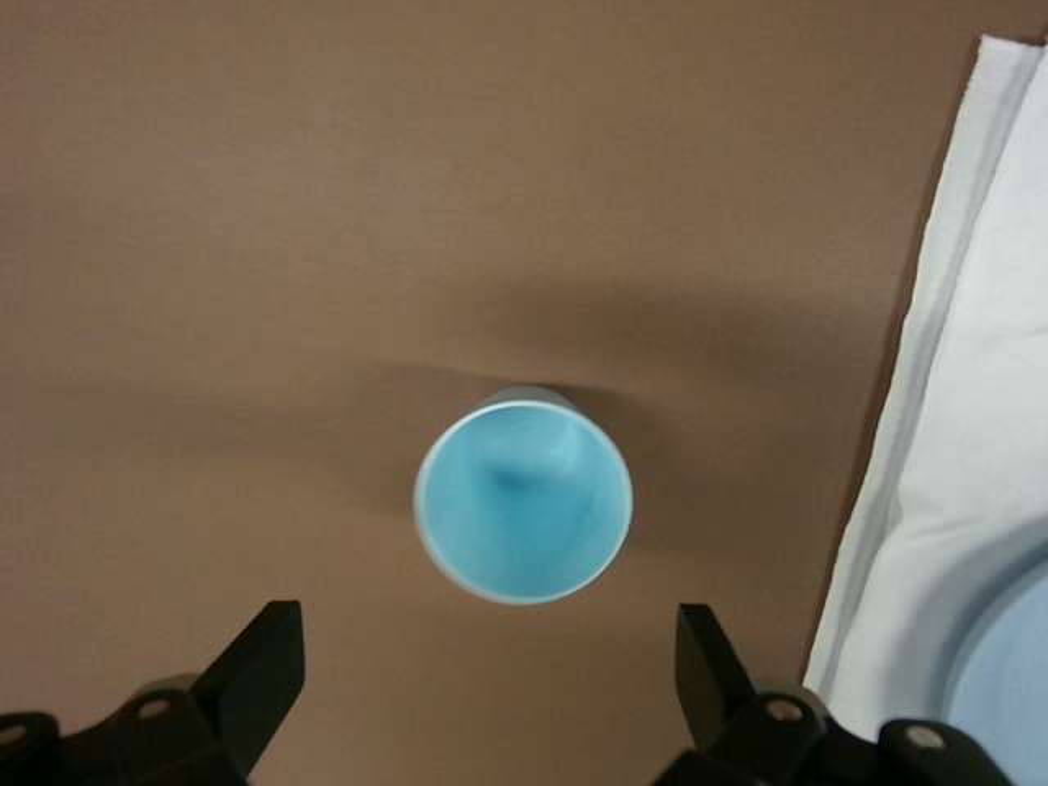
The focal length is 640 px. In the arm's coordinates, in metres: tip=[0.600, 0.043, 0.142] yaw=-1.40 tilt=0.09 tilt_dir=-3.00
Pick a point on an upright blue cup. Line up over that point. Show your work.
Upright blue cup: pixel (524, 503)
Going straight down, the gripper lands at: (508, 474)
Gap right in the image ≈ 0.008 m
Gap up in the image ≈ -0.013 m
Image right, in the arm's axes = (cos(yaw), sin(yaw)) = (cos(-1.40), sin(-1.40)) = (0.170, -0.985)
Image up, in the arm's axes = (-sin(yaw), cos(yaw)) = (0.985, 0.170)
Move = gap right · image right + gap up · image up = 0.008 · (0.170, -0.985) + (-0.013) · (0.985, 0.170) = (-0.011, -0.010) m
Target = tip + move = (0.600, 0.043) + (-0.011, -0.010) = (0.589, 0.033) m
Length of the move = √((-0.011)² + (-0.010)²) = 0.015 m
Lined up before moving (within 0.02 m)? 0.015 < 0.02, so yes
